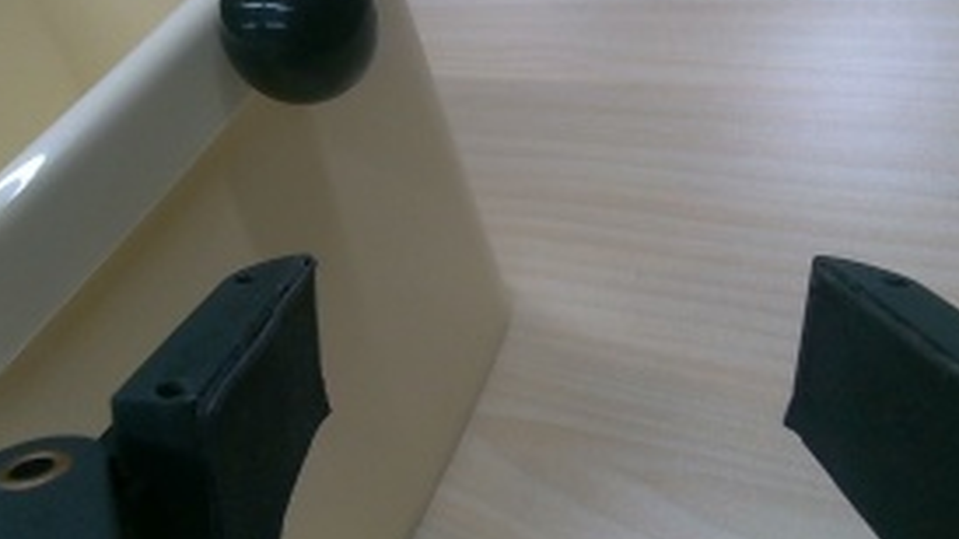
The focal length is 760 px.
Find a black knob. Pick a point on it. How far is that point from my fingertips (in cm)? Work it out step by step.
Where the fingertips would meet: pixel (549, 296), depth ≈ 11.2 cm
Black knob: pixel (295, 8), depth ≈ 11.7 cm
Ahead = object depth - fingertip depth = 11.7 - 11.2 = 0.5 cm
Right of the fingertips ≈ -3.9 cm
Down from the fingertips ≈ -4.4 cm
Straight-line distance = √(ahead² + right² + down²) = √(0.5² + (-3.9)² + (-4.4)²) = 5.9 cm
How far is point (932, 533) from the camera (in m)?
0.075
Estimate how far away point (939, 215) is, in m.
0.232
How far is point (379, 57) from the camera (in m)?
0.172
